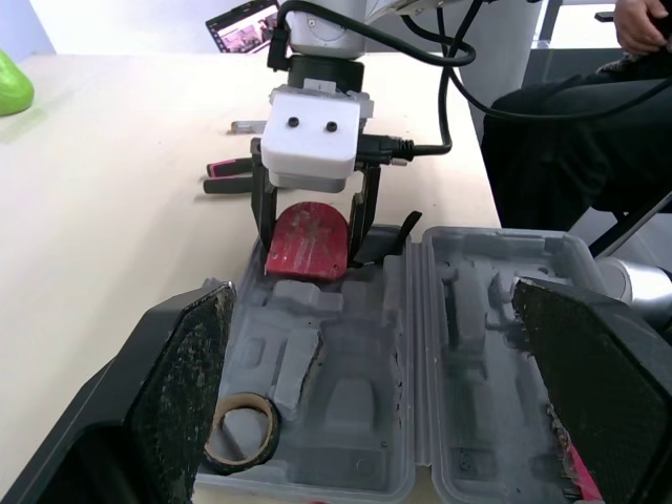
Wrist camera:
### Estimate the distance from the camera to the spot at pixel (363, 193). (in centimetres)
28.4 cm.

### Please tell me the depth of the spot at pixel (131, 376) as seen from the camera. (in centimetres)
6.1 cm.

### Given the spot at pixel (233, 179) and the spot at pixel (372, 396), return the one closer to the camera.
The spot at pixel (372, 396).

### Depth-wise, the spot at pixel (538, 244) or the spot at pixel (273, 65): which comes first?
The spot at pixel (273, 65).

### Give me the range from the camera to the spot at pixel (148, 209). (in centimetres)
38.5 cm.

